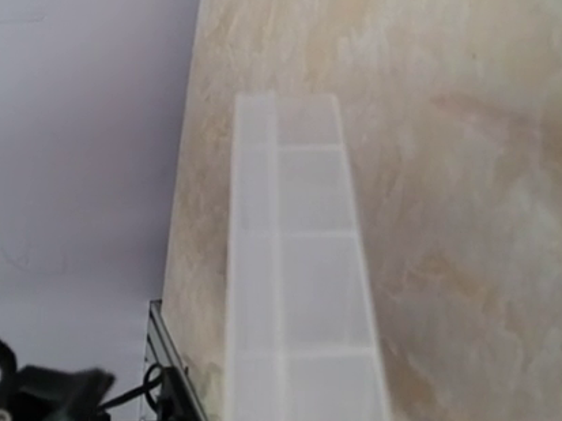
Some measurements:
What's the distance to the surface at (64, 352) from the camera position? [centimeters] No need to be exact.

75 cm, roughly.

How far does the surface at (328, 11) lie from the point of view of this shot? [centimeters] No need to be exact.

Somewhere near 37 cm.

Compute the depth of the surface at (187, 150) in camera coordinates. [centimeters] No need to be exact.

Maybe 64 cm.

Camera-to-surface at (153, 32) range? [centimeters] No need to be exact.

It's roughly 67 cm from the lens.

